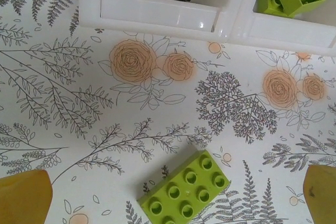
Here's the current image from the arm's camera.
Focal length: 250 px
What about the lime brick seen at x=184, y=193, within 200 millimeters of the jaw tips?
yes
